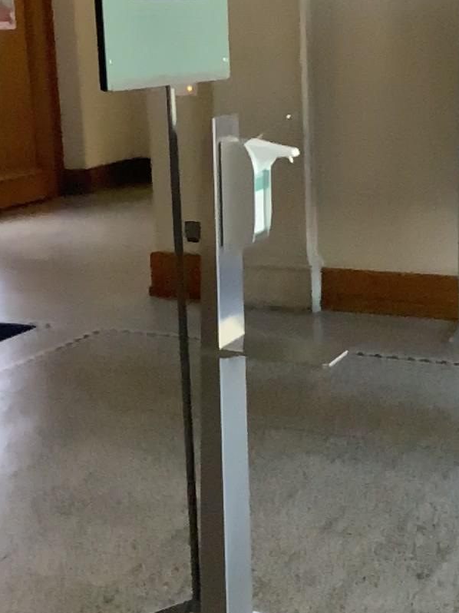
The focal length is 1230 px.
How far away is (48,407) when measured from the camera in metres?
4.99

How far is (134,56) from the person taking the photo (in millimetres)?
2706

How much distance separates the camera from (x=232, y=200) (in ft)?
8.66

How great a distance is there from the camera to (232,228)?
2.63m

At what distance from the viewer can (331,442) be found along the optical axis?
4453 mm

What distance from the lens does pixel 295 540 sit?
366cm

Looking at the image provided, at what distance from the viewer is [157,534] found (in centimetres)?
379

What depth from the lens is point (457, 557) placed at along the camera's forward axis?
3.52 metres
